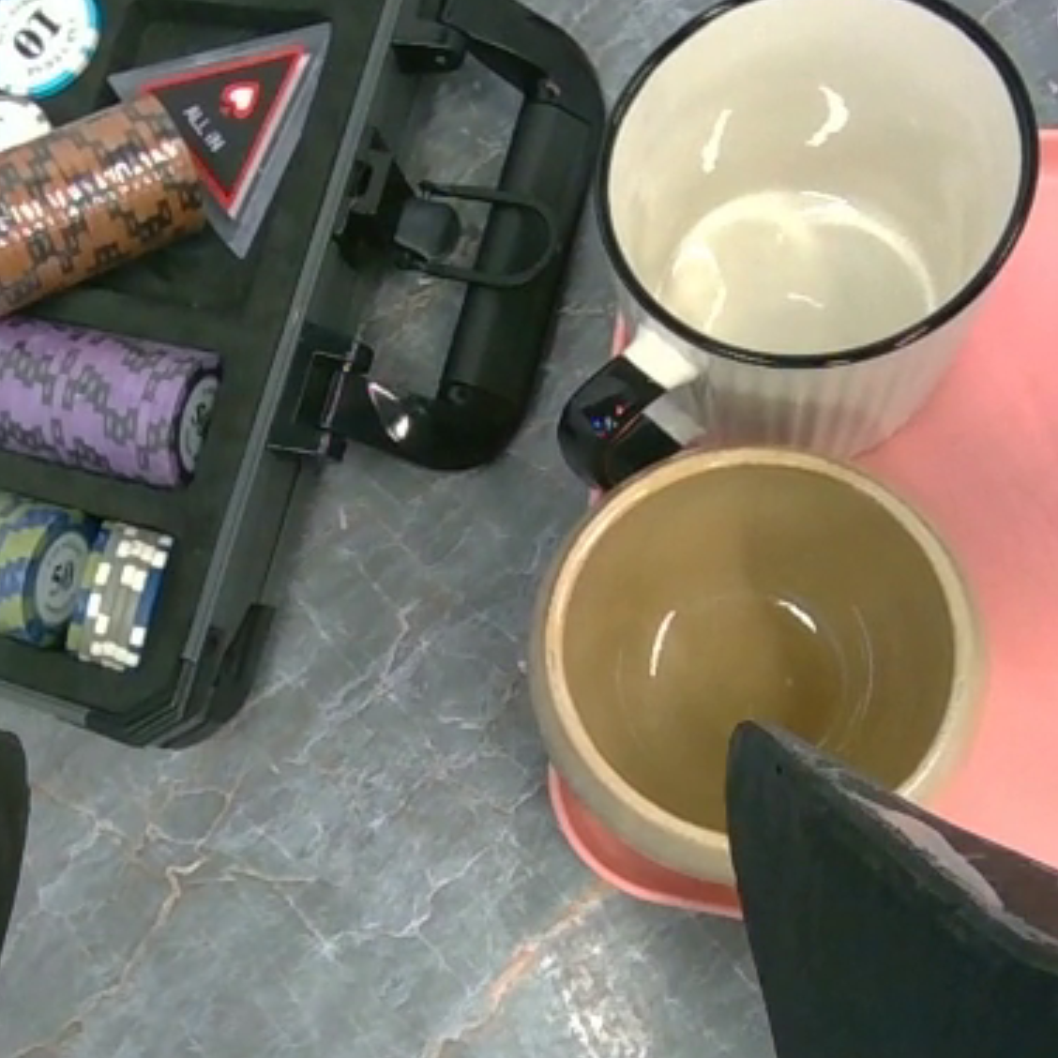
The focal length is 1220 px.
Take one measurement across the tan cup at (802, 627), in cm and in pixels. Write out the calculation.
Real span ≈ 8.9 cm
Edges: (544, 736), (954, 563)
Apparent span = √((954 − 544)² + (736 − 563)²) = 445 px
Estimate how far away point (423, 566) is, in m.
0.37
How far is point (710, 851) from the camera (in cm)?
24.7
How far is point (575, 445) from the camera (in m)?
0.28
